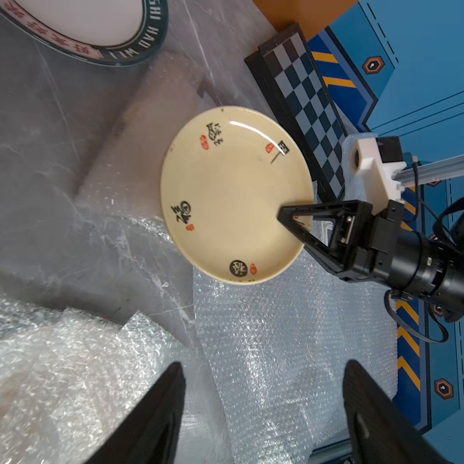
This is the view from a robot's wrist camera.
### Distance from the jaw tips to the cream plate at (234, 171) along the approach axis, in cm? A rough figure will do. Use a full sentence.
Along where the gripper points, the separation between its tips and the cream plate at (234, 171) is 18 centimeters.

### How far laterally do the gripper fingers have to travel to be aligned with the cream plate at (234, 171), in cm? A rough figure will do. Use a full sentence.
Compared with the fingertips, the cream plate at (234, 171) sits off to the side by 3 centimeters left.

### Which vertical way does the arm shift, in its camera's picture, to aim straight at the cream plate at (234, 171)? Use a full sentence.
Aiming the end effector at the cream plate at (234, 171) requires, in the camera image, a move up.

